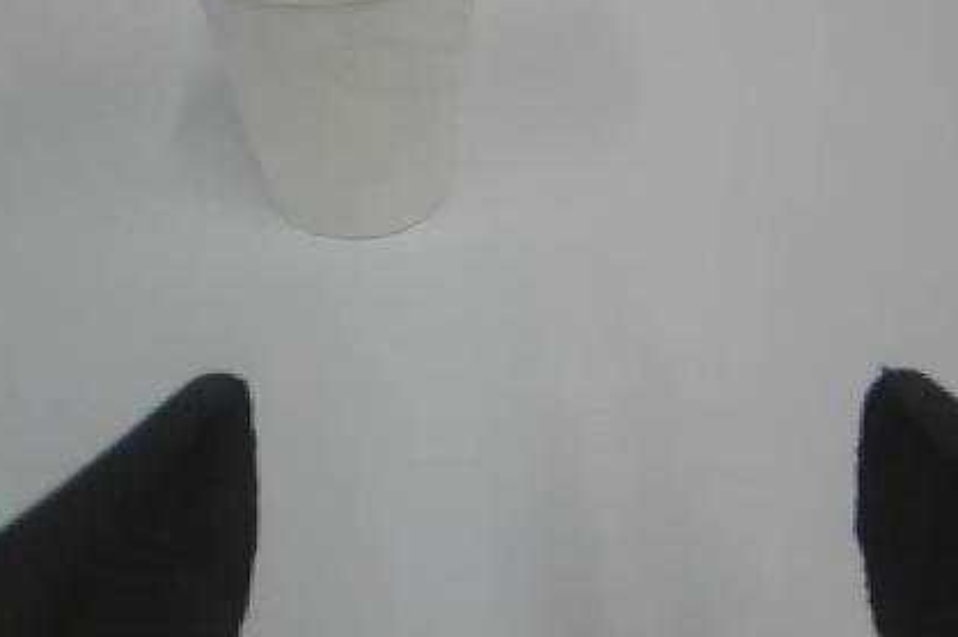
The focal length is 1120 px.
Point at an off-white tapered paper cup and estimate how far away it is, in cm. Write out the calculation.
Position in the image: (333, 26)
Edge pixels: (206, 16), (463, 50)
Apparent size = sqrt((463 - 206)^2 + (50 - 16)^2) = 259 px
Actual size ≈ 6.0 cm
Depth = focal length * actual size / apparent size = 1120 * 6.0 / 259 = 25.9 cm
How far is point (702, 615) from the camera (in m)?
0.219
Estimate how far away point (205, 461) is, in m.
0.103
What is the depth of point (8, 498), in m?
0.234
